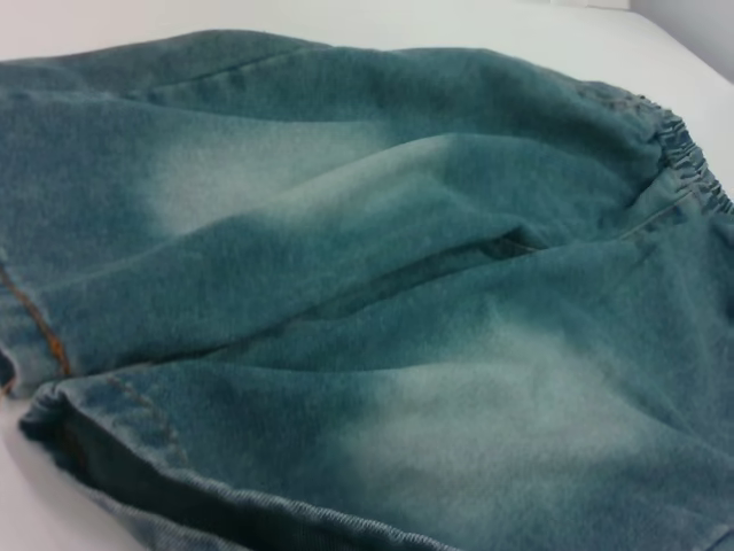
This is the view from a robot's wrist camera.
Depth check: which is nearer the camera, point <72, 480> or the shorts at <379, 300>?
point <72, 480>

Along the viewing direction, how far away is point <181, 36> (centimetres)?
37.6

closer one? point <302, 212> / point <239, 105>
point <302, 212>

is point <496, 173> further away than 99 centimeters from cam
no

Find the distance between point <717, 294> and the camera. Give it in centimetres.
43.5

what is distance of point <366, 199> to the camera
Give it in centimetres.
34.2

